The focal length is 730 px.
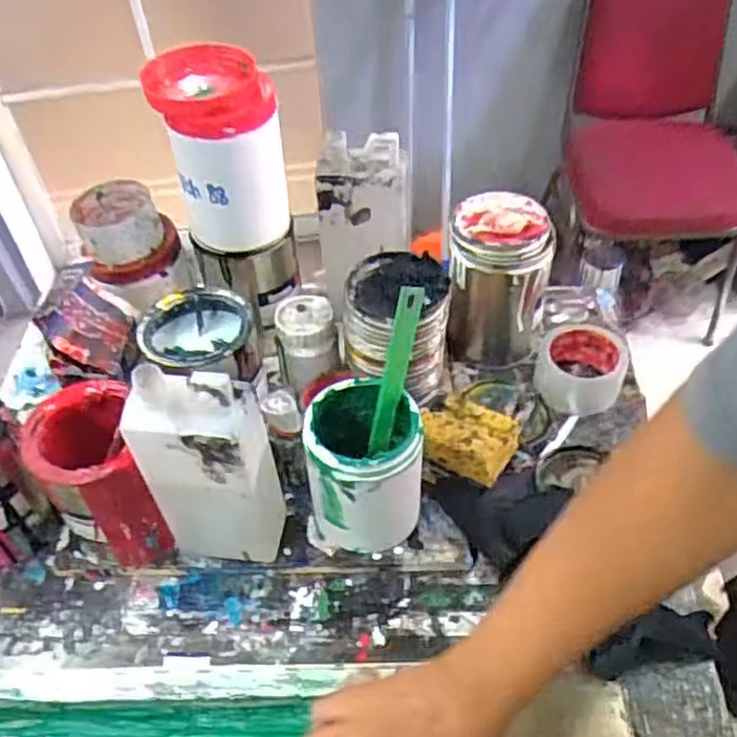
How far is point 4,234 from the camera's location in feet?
6.963

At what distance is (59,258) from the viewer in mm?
2355

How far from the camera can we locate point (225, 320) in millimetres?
757

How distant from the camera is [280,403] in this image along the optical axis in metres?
0.670

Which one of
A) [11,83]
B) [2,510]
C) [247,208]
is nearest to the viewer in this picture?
[2,510]

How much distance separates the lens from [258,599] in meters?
0.663

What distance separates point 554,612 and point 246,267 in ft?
1.684

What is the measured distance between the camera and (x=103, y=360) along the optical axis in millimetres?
697

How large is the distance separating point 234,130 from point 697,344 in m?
1.769

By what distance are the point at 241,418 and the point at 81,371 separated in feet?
0.740

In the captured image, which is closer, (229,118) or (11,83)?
(229,118)

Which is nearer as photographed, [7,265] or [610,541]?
[610,541]

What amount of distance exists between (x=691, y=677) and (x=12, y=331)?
2.229m

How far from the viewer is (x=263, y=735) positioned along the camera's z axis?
563mm

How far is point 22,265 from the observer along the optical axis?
7.307 ft

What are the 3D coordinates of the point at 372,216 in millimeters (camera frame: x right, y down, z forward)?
(4, -156, 802)

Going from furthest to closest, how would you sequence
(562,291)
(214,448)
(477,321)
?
(562,291) > (477,321) > (214,448)

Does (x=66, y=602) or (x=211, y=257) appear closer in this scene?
(x=66, y=602)

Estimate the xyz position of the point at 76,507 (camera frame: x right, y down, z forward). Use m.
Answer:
(-0.245, 0.119, 0.600)

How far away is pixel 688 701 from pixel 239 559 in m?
0.414

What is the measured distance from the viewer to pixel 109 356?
0.702 meters

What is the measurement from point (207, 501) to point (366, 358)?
232 mm

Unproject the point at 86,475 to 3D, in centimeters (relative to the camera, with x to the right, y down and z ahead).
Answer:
(-22.7, 8.8, 57.9)
